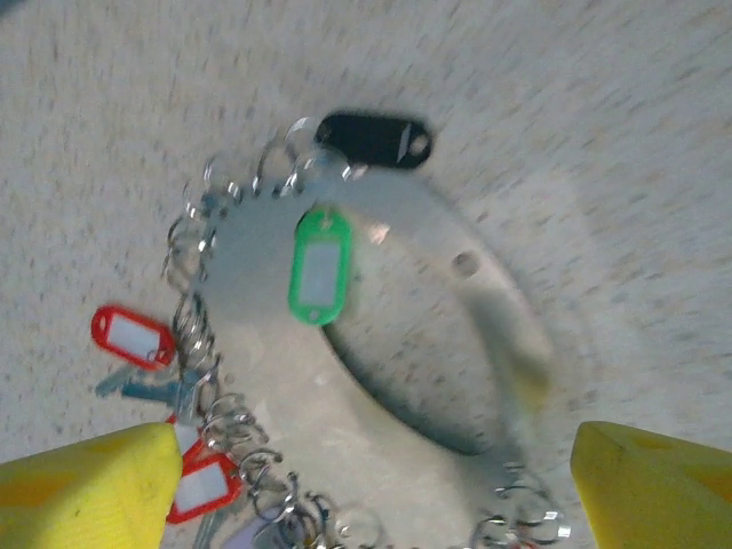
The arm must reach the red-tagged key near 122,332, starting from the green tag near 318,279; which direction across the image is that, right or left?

left

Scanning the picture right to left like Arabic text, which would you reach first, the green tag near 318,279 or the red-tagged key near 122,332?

the green tag

